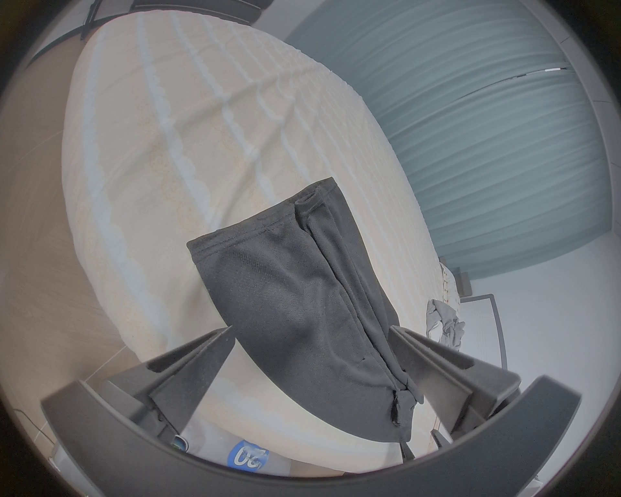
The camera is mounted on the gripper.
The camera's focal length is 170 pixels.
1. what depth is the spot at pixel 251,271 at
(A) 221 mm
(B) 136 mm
B
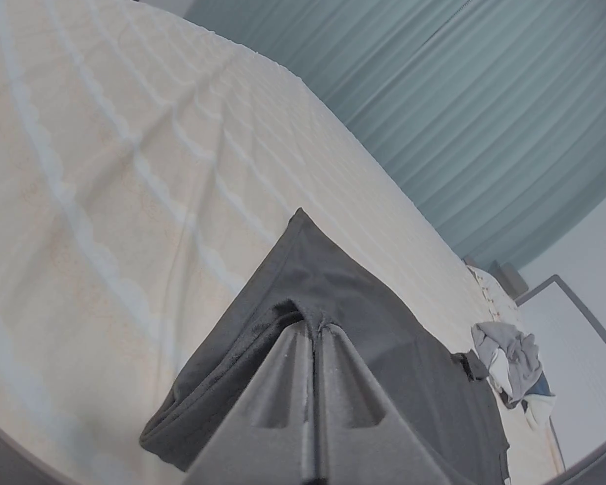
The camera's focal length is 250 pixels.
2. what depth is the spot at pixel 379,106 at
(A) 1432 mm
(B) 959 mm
A
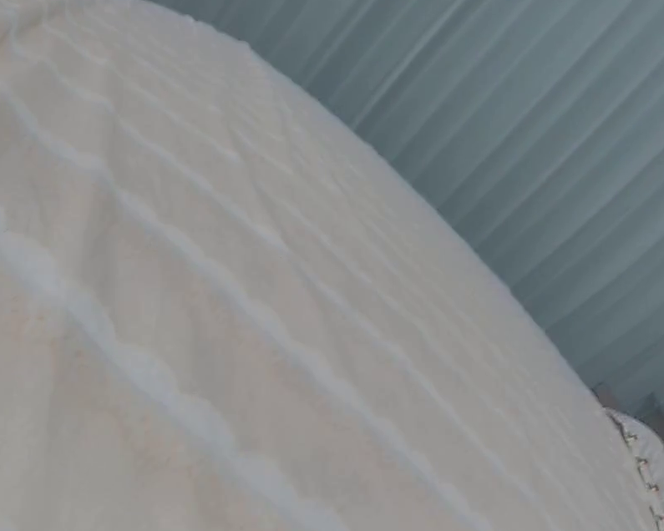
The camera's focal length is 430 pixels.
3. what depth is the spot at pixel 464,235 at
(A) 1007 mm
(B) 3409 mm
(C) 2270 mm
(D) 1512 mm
D
